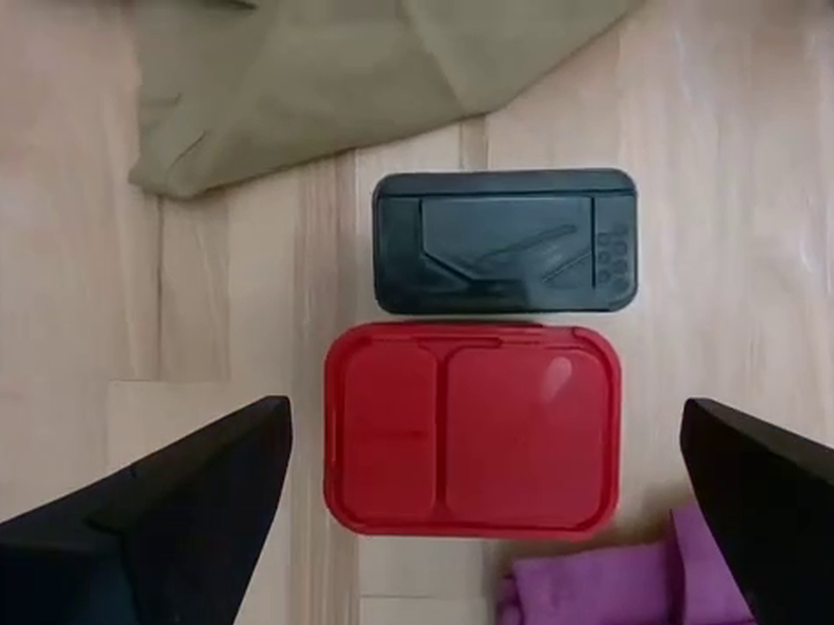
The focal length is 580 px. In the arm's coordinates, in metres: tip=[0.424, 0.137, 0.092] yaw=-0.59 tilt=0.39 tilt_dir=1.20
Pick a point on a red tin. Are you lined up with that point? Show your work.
Red tin: at (472, 426)
Going straight down, the gripper lands at: (488, 408)
Error right in the picture: about -0.004 m
Error up in the picture: about -0.004 m
Picture right, in the arm's axes = (cos(yaw), sin(yaw)) = (cos(-0.59), sin(-0.59)) = (0.831, -0.556)
Picture up, in the arm's axes = (-sin(yaw), cos(yaw)) = (0.556, 0.831)
Move = error right * picture right + error up * picture up = -0.004 * (0.831, -0.556) + (-0.004) * (0.556, 0.831) = (-0.006, -0.001) m
New position = tip + move = (0.424, 0.137) + (-0.006, -0.001) = (0.418, 0.136) m
Distance to move = sqrt((-0.006)^2 + (-0.001)^2) = 0.006 m
Lined up (within 0.02 m)? 0.006 < 0.02, so yes
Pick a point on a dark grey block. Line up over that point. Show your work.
Dark grey block: at (504, 239)
Going straight down, the gripper lands at: (488, 408)
Error right in the picture: about 0.004 m
Error up in the picture: about 0.036 m
Picture right, in the arm's axes = (cos(yaw), sin(yaw)) = (cos(-0.59), sin(-0.59)) = (0.831, -0.556)
Picture up, in the arm's axes = (-sin(yaw), cos(yaw)) = (0.556, 0.831)
Move = error right * picture right + error up * picture up = 0.004 * (0.831, -0.556) + 0.036 * (0.556, 0.831) = (0.023, 0.028) m
New position = tip + move = (0.424, 0.137) + (0.023, 0.028) = (0.447, 0.165) m
Distance to move = sqrt(0.023^2 + 0.028^2) = 0.036 m
Lined up before moving (within 0.02 m)? 0.036 >= 0.02, so no
